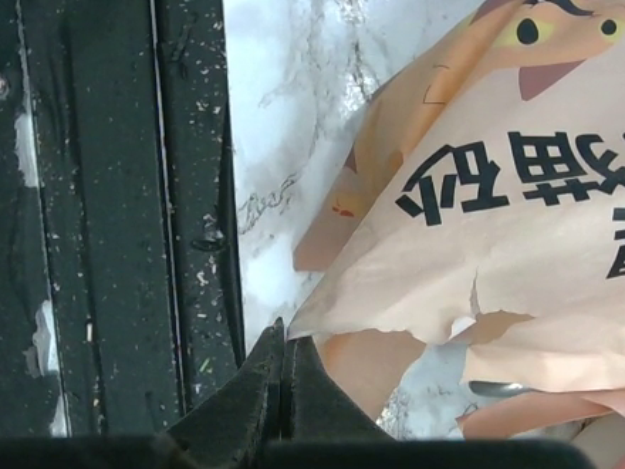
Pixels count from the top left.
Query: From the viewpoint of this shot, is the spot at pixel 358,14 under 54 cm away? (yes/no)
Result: Yes.
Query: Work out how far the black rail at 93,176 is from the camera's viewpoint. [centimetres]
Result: 28.4 cm.
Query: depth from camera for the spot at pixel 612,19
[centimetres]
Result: 17.9 cm.
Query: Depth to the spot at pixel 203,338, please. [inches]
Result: 11.8 in.
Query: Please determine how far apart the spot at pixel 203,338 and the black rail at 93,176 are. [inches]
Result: 4.0 in.
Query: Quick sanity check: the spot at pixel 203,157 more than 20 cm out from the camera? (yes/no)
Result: Yes.
